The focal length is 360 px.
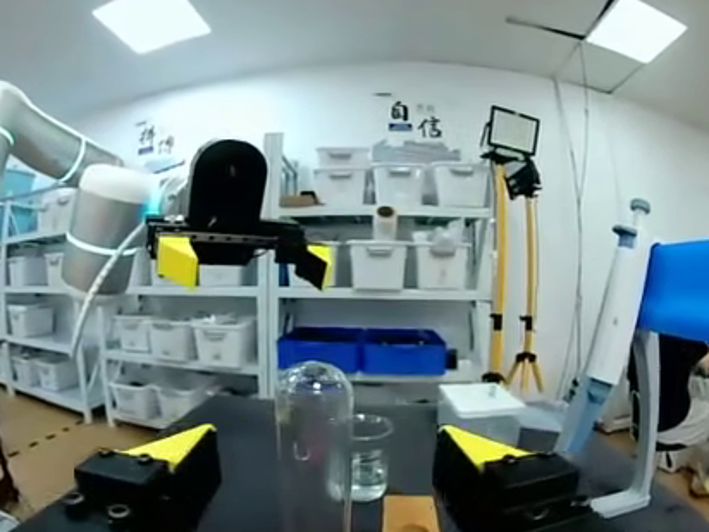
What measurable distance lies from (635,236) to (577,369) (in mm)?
2507

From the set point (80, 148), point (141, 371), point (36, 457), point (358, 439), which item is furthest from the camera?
point (141, 371)

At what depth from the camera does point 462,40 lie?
207.8cm

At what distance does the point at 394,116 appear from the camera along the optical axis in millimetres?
2384

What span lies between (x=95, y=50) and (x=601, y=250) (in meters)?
3.937

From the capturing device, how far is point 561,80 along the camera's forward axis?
2301 millimetres

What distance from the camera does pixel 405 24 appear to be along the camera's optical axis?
6.488 ft

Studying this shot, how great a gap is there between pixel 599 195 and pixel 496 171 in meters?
1.267

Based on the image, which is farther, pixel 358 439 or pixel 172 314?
pixel 172 314

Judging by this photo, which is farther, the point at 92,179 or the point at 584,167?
the point at 584,167

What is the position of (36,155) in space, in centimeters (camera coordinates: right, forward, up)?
(-54.0, 42.8, 21.2)

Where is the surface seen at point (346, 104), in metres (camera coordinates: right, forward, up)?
(-0.040, 2.416, 1.158)

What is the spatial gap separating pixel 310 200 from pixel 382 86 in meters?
1.199

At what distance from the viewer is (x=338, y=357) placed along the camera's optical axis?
1722 millimetres

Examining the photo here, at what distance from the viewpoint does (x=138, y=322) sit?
75.87 inches

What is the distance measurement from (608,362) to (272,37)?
2.606 m

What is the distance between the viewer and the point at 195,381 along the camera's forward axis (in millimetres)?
2039

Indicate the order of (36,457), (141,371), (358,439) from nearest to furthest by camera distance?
(358,439) < (36,457) < (141,371)

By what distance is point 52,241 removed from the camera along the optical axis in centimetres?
232.2

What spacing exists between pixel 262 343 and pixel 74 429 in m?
1.516

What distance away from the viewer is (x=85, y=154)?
0.523 meters

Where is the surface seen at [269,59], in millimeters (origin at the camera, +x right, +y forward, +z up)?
(-604, 2370, 1573)

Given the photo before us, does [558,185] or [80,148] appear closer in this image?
[80,148]
